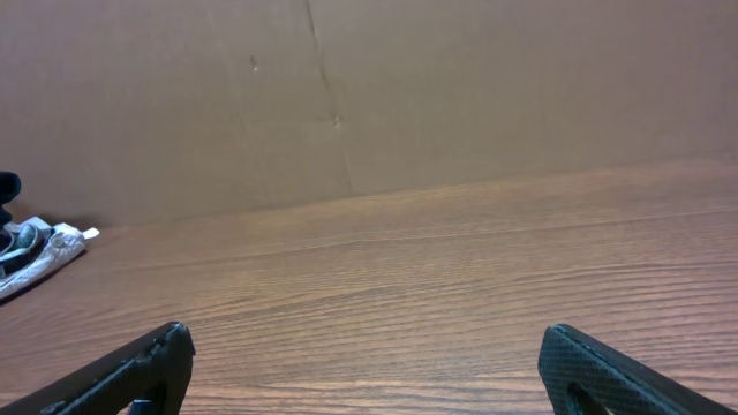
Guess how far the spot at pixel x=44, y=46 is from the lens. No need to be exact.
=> 57 centimeters
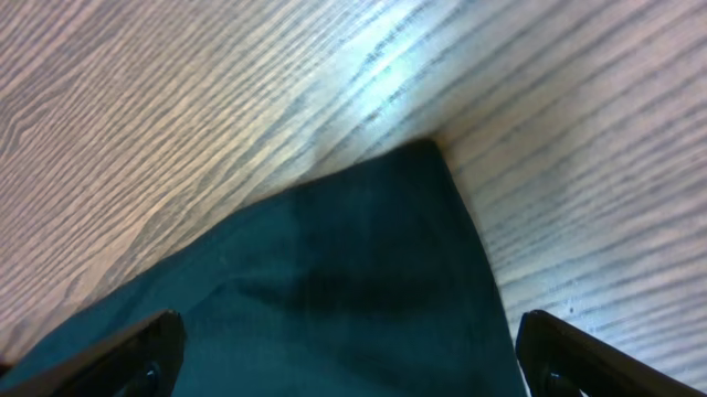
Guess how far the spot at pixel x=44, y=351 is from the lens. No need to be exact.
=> 24 centimeters
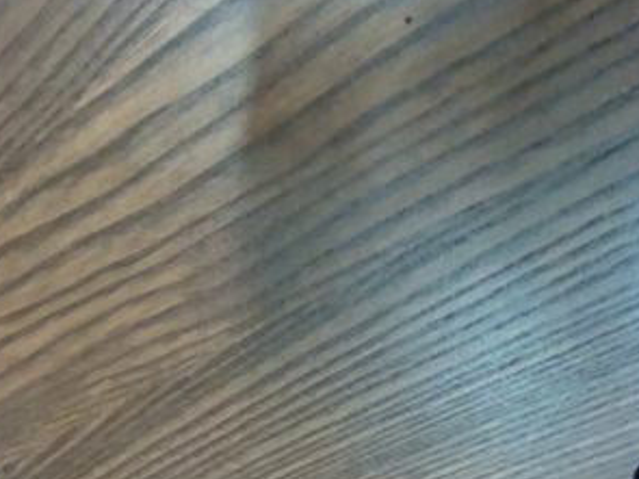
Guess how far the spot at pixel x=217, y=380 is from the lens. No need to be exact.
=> 20 centimeters
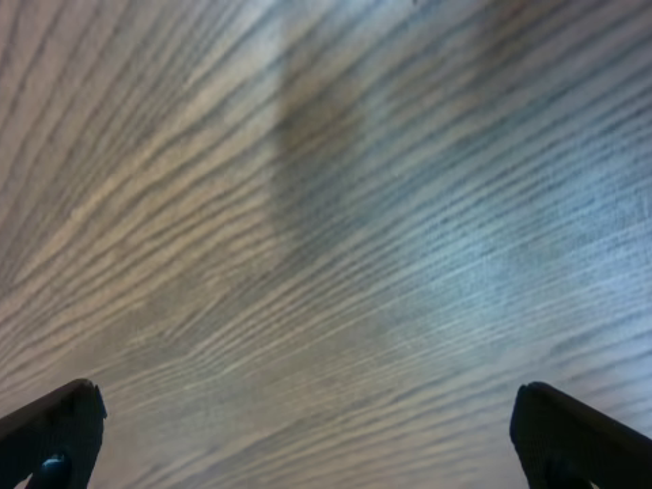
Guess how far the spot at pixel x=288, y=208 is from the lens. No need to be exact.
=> 17 centimeters
